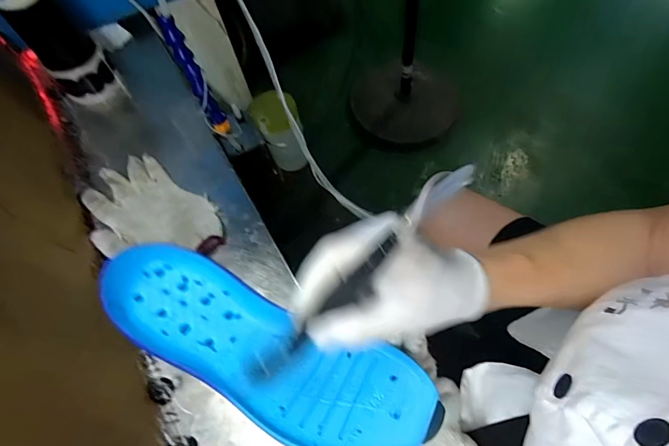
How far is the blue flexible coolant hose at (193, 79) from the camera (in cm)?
56.9
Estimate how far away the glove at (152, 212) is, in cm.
55.4
